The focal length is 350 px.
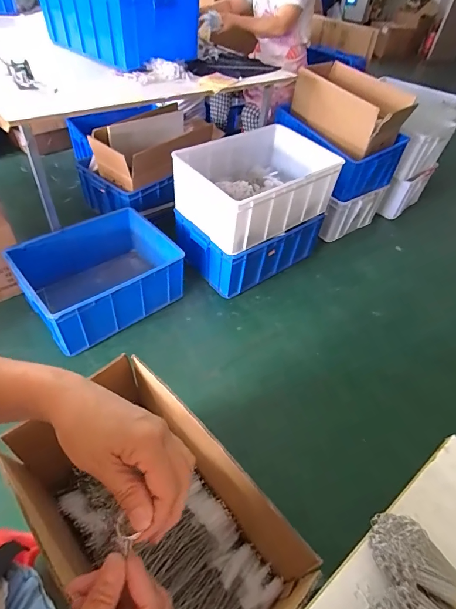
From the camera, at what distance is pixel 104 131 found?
61.48 inches

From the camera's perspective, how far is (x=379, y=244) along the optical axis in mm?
1964

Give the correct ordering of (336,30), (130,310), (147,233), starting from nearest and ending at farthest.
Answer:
(130,310)
(147,233)
(336,30)

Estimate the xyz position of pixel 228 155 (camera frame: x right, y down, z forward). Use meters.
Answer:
(0.004, -0.631, 1.482)

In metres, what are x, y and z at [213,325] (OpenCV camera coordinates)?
(-0.061, 0.087, 1.415)

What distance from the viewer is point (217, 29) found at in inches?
62.50

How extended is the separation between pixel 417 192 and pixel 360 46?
3.370 feet

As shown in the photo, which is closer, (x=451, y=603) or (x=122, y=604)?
(x=122, y=604)

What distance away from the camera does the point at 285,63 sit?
1818mm

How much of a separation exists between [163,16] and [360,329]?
146.7cm

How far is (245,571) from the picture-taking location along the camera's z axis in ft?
2.423

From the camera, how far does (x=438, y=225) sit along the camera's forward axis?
1.905 metres

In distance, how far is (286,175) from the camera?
1.568 m

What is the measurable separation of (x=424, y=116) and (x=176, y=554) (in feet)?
7.008

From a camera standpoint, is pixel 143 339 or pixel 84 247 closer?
pixel 143 339

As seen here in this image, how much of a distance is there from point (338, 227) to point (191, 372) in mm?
1093

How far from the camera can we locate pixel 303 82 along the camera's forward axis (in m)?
1.665

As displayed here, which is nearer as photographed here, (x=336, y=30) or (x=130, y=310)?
(x=130, y=310)

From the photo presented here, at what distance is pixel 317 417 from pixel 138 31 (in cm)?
161.0

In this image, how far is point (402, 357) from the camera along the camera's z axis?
1.486m

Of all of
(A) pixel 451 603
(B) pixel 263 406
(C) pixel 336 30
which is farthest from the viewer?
(C) pixel 336 30

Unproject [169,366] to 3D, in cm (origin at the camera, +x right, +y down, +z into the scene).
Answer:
(-20.8, 22.1, 124.7)

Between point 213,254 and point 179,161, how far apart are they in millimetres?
386
